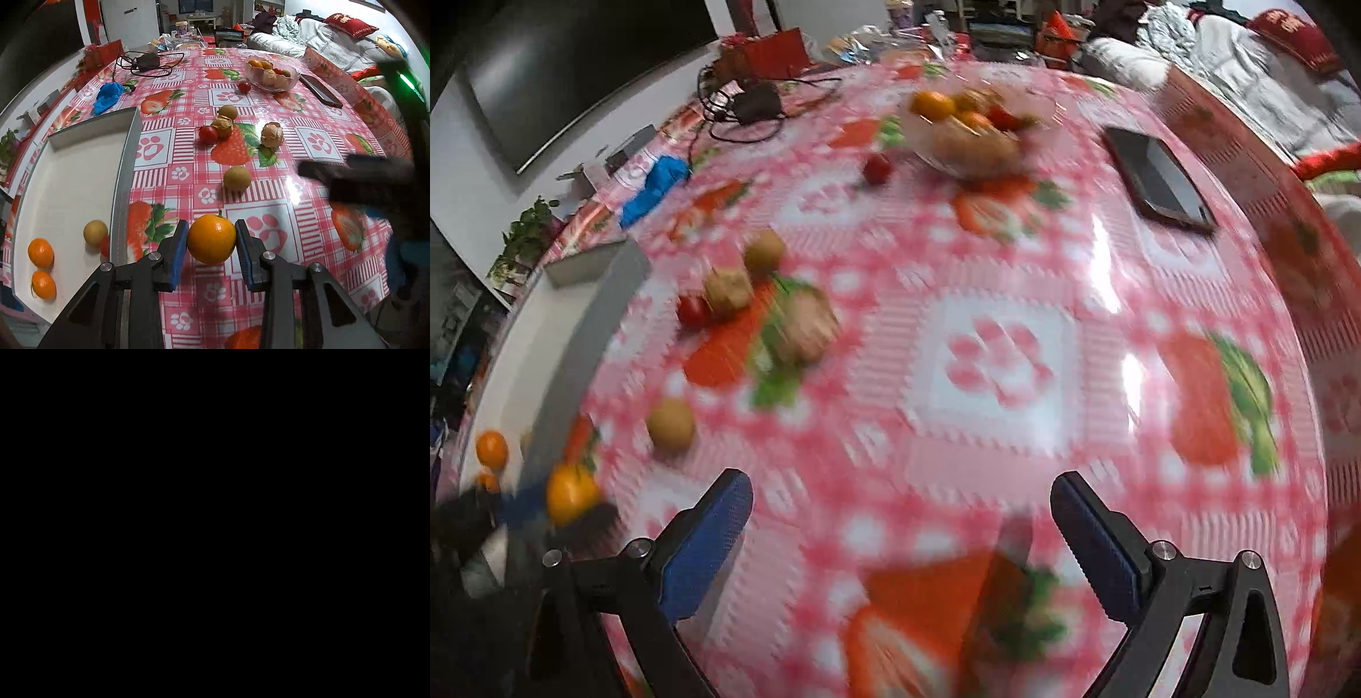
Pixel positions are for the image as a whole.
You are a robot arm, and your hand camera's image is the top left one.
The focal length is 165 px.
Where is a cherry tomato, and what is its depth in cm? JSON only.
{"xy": [208, 134], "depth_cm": 19.1}
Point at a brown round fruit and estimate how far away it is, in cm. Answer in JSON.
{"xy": [95, 232], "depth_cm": 12.0}
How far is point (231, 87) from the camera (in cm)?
29.1
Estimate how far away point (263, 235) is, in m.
0.14
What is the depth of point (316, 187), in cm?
16.9
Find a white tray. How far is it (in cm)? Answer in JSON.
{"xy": [126, 166], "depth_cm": 16.0}
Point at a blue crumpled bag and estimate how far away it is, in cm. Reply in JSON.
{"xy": [108, 94], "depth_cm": 28.2}
